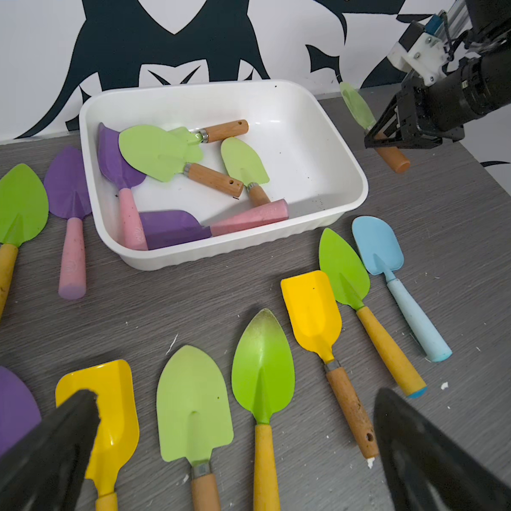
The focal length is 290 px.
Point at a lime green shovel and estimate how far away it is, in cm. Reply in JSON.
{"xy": [190, 398], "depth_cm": 29.6}
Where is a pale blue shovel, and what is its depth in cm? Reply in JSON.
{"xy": [378, 245], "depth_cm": 43.1}
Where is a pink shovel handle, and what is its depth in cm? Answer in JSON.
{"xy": [74, 274], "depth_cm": 30.6}
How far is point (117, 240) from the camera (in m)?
0.330
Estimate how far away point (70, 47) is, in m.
0.384
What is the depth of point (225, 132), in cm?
46.2
